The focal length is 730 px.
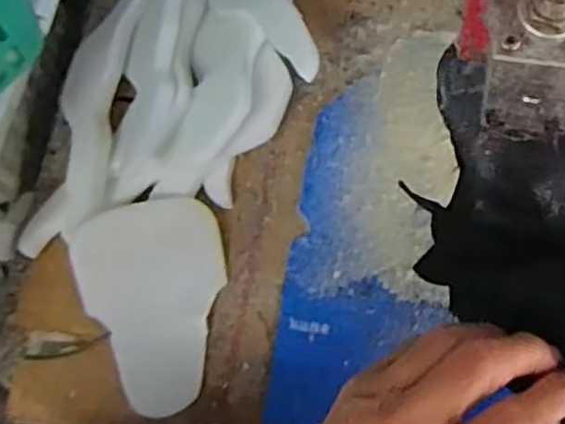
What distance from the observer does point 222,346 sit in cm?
53.5

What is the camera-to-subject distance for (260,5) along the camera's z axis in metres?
0.534

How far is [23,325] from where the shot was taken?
22.45 inches

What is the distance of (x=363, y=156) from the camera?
1.806ft

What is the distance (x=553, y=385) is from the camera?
307mm

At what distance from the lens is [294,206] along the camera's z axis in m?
0.555

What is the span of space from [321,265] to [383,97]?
141 mm

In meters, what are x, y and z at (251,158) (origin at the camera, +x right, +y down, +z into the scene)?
(-0.022, -0.042, 0.568)

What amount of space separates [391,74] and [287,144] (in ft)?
0.329

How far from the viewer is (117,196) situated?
21.73 inches

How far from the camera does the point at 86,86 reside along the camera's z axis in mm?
579

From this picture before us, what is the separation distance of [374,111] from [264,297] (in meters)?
0.164

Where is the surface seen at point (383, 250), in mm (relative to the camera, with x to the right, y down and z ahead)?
(76, 28, 536)

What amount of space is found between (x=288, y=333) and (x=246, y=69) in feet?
0.634

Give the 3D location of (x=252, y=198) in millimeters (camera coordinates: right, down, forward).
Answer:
(-20, -11, 560)

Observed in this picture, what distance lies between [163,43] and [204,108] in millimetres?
62

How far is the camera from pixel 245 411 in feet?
1.732

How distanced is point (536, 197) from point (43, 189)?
403mm
